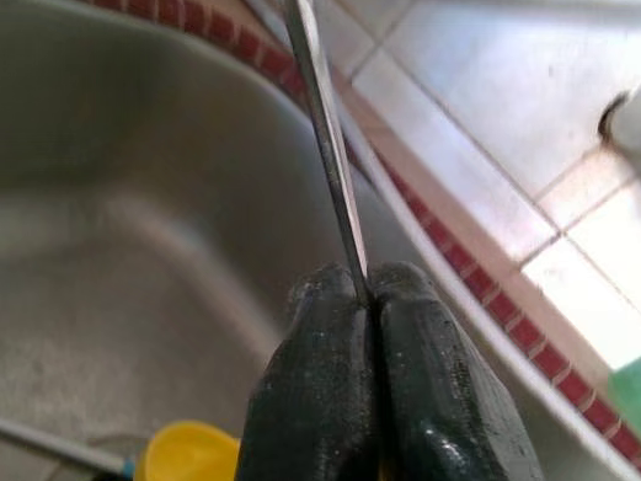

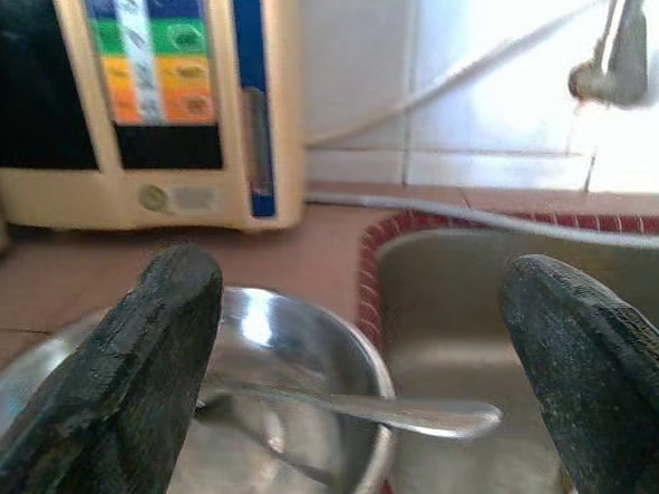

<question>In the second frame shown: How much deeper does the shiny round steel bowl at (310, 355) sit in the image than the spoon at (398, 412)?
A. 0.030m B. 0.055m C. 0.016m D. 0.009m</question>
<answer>B</answer>
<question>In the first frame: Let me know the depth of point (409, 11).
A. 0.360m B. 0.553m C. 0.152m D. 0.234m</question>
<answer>A</answer>
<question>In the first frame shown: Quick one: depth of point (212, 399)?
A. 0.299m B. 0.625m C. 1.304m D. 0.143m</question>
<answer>A</answer>
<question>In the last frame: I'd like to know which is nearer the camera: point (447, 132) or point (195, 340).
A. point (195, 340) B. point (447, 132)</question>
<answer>A</answer>
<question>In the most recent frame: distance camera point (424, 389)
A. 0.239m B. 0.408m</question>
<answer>B</answer>
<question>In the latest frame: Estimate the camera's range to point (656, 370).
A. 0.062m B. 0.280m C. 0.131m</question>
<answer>A</answer>
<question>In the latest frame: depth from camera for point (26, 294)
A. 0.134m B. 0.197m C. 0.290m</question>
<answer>C</answer>
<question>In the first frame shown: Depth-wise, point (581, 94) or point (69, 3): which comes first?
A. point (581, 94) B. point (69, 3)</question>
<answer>B</answer>
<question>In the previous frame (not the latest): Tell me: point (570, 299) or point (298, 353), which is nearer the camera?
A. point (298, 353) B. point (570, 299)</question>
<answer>A</answer>
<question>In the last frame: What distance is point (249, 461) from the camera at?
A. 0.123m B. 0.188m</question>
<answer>B</answer>
